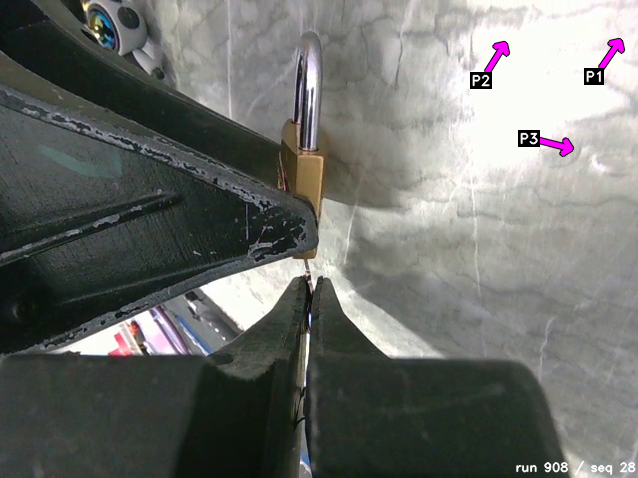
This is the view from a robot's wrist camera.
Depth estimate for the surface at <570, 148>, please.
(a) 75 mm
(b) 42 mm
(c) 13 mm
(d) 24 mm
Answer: (a)
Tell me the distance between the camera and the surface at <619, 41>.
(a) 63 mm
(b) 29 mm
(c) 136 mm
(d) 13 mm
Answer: (a)
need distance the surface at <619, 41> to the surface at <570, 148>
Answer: 19 mm
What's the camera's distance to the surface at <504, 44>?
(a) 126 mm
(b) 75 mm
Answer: (b)
